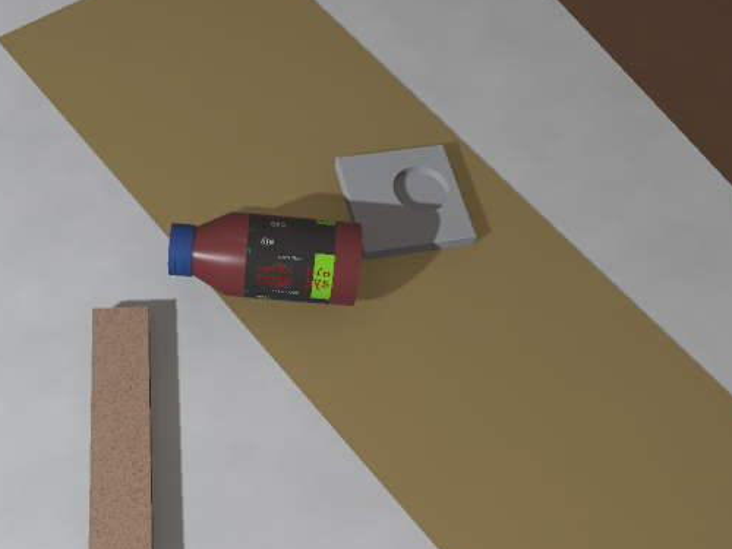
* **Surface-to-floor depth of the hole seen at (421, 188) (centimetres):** 0.7
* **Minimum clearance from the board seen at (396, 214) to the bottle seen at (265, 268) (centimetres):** 0.7
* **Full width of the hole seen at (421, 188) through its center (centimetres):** 3.6
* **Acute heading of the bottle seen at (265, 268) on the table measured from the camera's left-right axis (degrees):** 1
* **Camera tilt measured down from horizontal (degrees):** 57
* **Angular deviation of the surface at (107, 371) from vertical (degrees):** 90
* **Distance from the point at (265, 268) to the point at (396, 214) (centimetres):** 10.9
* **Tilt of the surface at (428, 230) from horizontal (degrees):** 0
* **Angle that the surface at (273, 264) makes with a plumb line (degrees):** 48
